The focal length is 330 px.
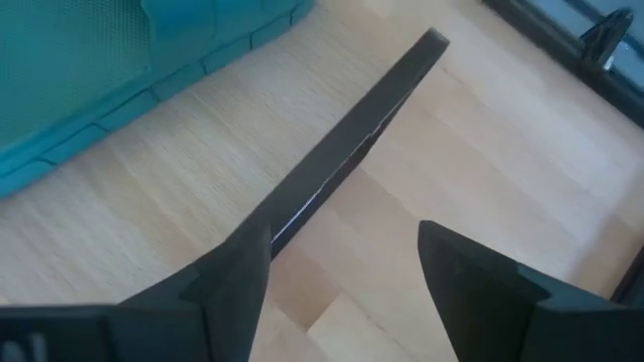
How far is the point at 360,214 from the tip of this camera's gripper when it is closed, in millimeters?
194

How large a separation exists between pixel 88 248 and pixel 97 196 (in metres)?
0.045

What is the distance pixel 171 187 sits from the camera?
0.956ft

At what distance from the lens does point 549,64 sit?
13.92 inches

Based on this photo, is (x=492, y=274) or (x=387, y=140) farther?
(x=387, y=140)

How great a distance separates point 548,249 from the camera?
0.308m

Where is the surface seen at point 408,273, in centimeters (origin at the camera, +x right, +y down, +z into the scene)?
(7.8, 8.3, 29.2)

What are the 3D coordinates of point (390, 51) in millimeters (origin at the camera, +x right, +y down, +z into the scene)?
(73, -133, 341)

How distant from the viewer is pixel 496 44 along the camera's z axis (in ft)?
1.161

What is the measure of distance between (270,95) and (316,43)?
74mm

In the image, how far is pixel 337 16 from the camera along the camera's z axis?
1.133ft

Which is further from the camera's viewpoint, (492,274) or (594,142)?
(594,142)

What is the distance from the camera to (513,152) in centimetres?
32.7

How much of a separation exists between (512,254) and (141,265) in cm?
33.1

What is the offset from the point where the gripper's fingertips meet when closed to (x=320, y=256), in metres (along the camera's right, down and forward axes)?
(-0.010, 0.049, 0.180)

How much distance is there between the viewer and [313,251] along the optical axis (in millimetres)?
289

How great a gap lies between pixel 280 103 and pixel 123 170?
0.154 metres

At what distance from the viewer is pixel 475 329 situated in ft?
0.252

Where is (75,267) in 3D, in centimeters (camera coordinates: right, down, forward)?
(-20.3, 7.3, 27.1)

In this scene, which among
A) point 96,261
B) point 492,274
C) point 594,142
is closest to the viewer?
point 492,274

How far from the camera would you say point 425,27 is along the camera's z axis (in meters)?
0.351

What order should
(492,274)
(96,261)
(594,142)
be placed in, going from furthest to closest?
1. (594,142)
2. (96,261)
3. (492,274)

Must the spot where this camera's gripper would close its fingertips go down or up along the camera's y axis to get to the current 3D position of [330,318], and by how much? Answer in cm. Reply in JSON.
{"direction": "down", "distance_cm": 9.8}

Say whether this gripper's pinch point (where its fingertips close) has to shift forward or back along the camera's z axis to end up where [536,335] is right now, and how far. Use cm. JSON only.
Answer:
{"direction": "back", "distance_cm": 5.0}

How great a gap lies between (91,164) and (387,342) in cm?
30.2

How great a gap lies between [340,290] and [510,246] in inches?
6.49
